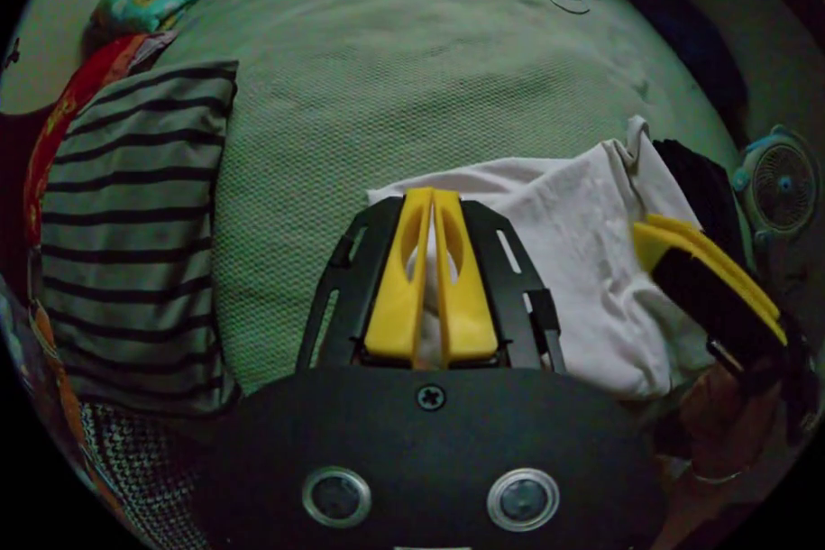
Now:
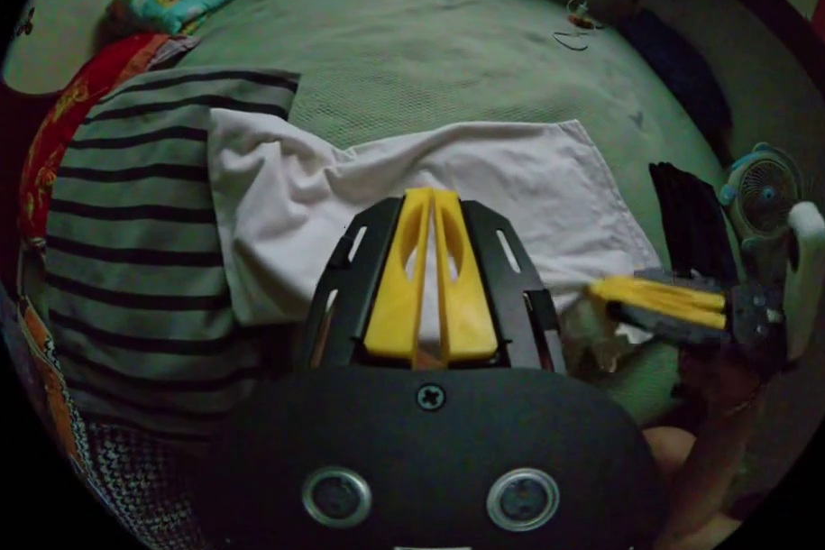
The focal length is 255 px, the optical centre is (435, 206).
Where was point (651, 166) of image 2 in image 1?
[655, 143]
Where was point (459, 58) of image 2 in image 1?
[433, 25]
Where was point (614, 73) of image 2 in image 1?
[619, 39]
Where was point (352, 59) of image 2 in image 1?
[315, 37]
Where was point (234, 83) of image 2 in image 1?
[174, 83]
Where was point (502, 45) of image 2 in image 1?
[487, 9]
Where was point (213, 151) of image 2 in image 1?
[157, 153]
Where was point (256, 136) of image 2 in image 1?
[192, 135]
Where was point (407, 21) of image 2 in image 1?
out of view
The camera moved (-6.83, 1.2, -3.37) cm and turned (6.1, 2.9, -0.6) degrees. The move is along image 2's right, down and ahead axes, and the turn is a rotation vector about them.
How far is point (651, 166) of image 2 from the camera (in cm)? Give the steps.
Match in image 1: (655, 143)
Lens distortion: too large to triangulate
Estimated depth: about 42.0 cm
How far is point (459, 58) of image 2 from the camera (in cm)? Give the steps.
Match in image 1: (433, 25)
Lens distortion: too large to triangulate
Estimated depth: about 46.0 cm
